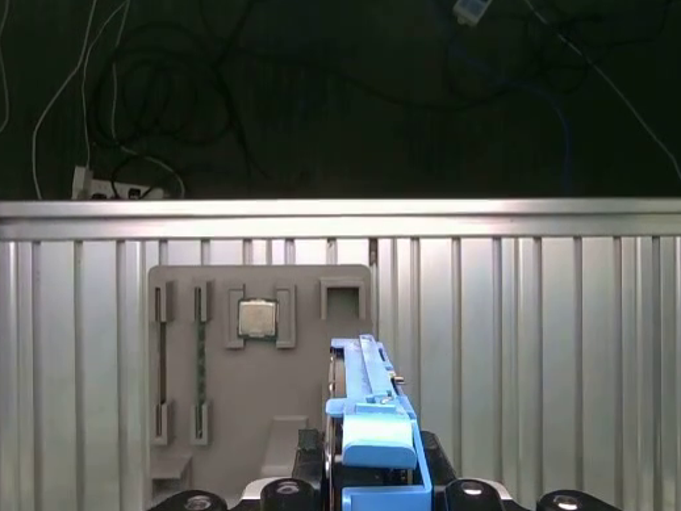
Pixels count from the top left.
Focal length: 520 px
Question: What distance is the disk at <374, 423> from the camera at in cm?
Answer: It's roughly 14 centimetres from the lens.

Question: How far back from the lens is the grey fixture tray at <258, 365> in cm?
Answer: Close to 48 centimetres.

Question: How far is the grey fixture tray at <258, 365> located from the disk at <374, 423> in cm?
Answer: Somewhere around 36 centimetres.

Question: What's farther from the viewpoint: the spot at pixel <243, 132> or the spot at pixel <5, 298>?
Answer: It's the spot at pixel <243, 132>.

